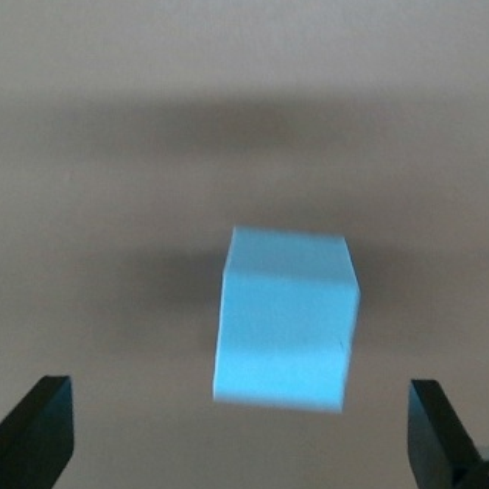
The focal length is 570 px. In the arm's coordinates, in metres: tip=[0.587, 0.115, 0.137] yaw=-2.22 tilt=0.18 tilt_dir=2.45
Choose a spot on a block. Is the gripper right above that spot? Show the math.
Block: pixel (287, 317)
Going straight down, the gripper lands at: (254, 275)
Error right in the image ≈ 0.013 m
Error up in the image ≈ -0.016 m
Image right, in the arm's axes = (cos(yaw), sin(yaw)) = (cos(-2.22), sin(-2.22)) = (-0.605, -0.797)
Image up, in the arm's axes = (-sin(yaw), cos(yaw)) = (0.797, -0.605)
Move = error right * image right + error up * image up = 0.013 * (-0.605, -0.797) + (-0.016) * (0.797, -0.605) = (-0.021, -0.001) m
Target = tip + move = (0.587, 0.115) + (-0.021, -0.001) = (0.566, 0.114) m
Length of the move = sqrt((-0.021)^2 + (-0.001)^2) = 0.021 m
Lined up (within 0.02 m)? 0.021 >= 0.02, so no
